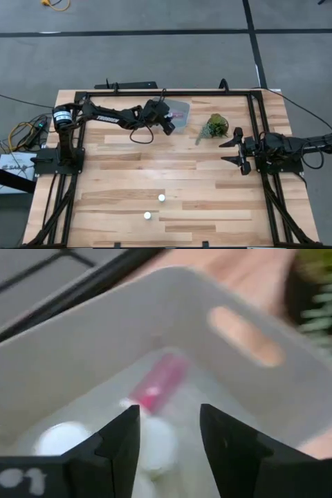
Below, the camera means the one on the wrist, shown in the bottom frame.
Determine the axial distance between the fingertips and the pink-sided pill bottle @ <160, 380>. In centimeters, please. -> 8.7
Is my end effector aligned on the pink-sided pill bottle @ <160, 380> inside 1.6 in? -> Yep.
